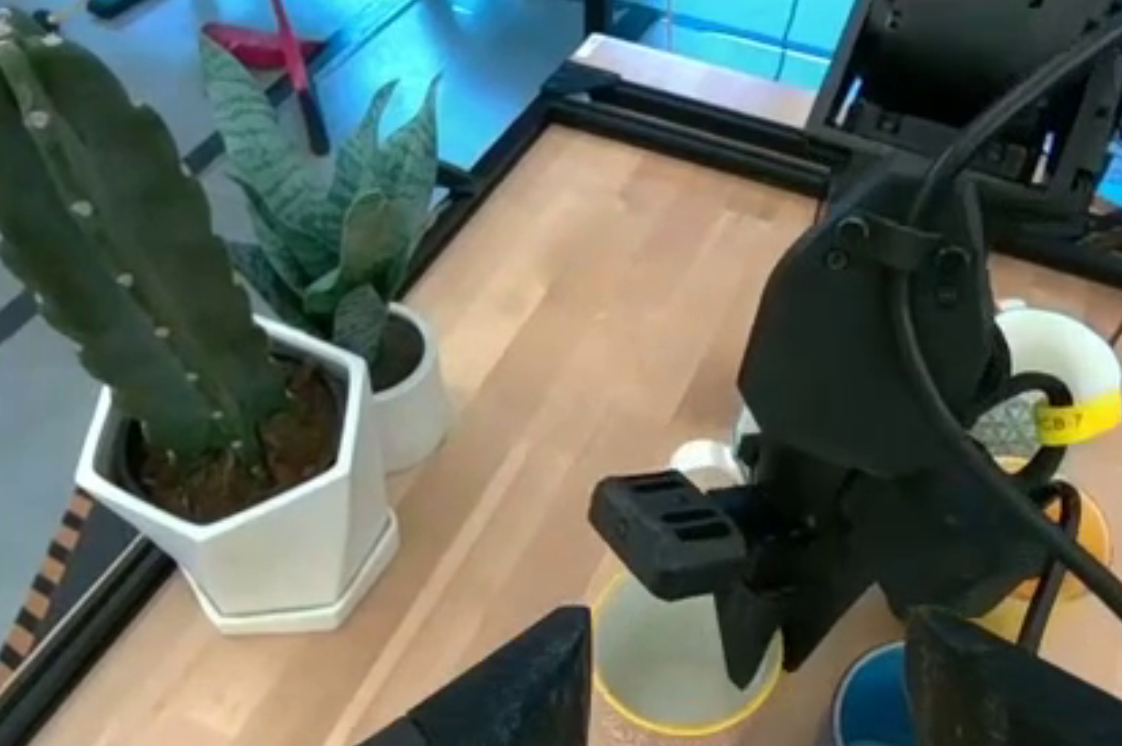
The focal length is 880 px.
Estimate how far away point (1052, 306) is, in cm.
77.3
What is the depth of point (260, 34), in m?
2.550
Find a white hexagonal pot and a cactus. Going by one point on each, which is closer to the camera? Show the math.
White hexagonal pot: at (284, 562), depth ~ 47.0 cm
Cactus: at (85, 191), depth ~ 28.6 cm
Comparison: 28.6 < 47.0
Closer to the camera: cactus
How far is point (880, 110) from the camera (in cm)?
27.3
